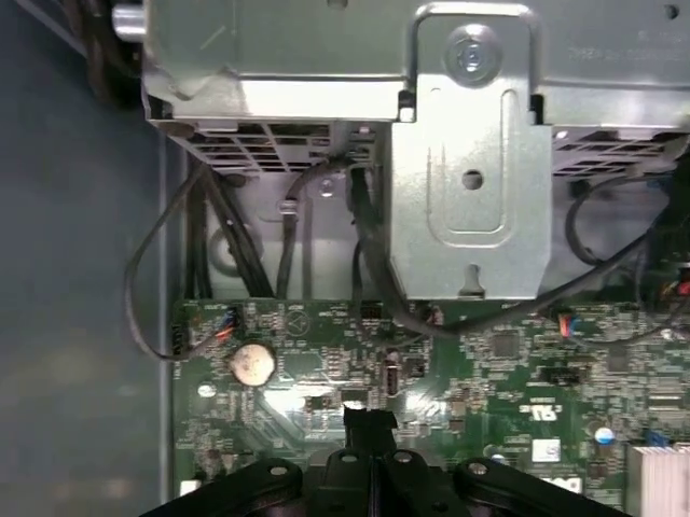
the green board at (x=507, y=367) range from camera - 212 mm
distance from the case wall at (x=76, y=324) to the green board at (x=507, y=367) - 187 mm
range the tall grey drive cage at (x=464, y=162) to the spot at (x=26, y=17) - 126 mm
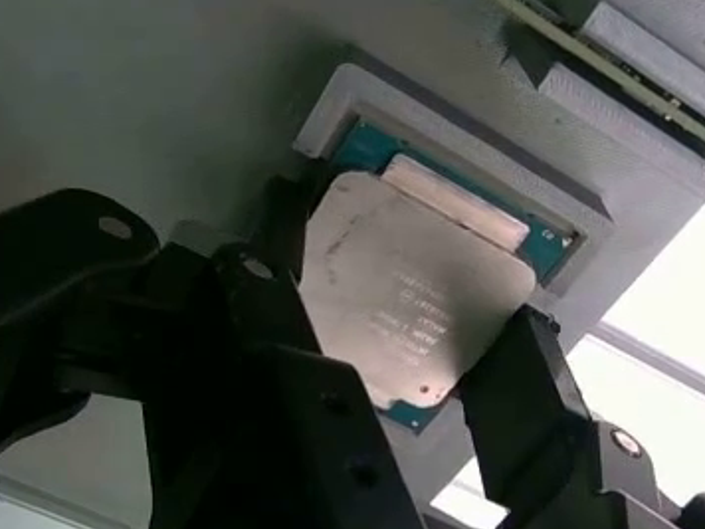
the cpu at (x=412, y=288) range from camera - 148 mm
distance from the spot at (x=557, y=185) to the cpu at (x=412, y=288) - 32 mm
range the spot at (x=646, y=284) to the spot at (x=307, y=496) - 117 mm
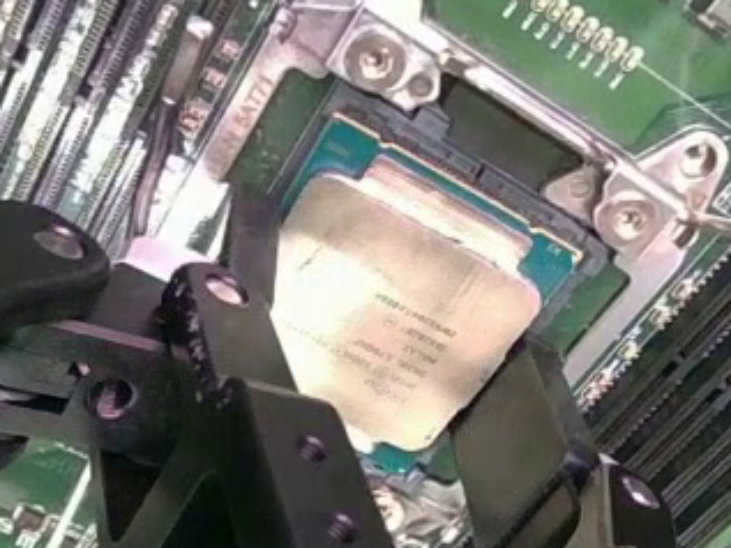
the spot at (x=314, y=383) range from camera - 156 mm
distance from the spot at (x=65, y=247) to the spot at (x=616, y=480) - 78 mm
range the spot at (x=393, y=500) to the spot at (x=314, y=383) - 31 mm
